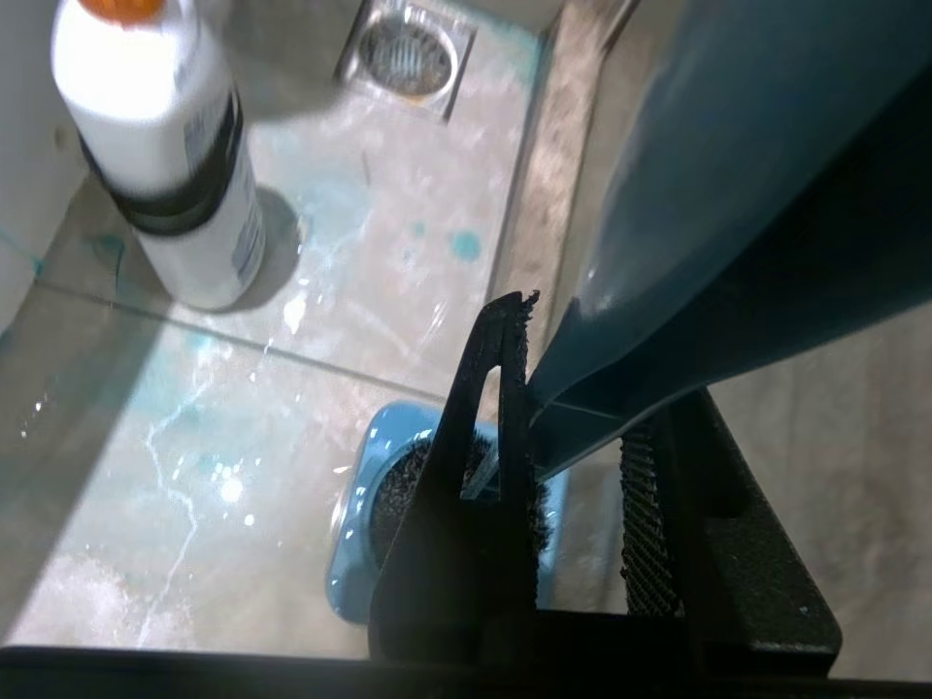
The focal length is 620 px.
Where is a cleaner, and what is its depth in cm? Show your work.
Pixel: (169, 164)
Edges: (91, 167), (243, 127)
Apparent size = √((243 - 91)² + (167 - 127)²) = 157 px
Physical size ≈ 7.8 cm
Depth = focal length × physical size / apparent size = 620 × 7.8 / 157 = 30.8 cm
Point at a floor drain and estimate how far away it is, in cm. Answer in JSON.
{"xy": [408, 54], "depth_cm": 57.1}
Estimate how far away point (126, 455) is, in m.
0.411
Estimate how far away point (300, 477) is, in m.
0.440
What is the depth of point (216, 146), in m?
0.308
